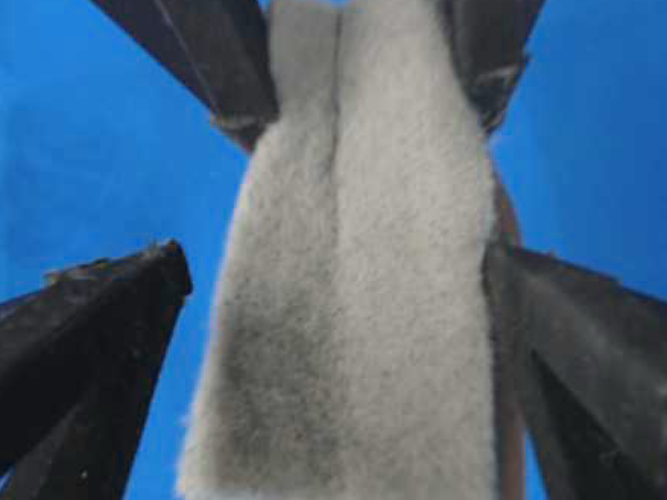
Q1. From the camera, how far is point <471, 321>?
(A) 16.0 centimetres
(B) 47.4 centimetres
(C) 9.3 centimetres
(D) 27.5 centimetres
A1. A

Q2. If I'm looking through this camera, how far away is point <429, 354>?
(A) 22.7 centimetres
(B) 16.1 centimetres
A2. B

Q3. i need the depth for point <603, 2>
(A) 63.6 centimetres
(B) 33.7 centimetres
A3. B

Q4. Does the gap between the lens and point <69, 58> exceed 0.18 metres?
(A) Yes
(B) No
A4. A

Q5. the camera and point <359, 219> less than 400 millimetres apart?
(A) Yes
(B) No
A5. A

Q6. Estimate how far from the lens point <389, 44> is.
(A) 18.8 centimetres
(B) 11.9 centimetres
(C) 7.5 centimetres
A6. A

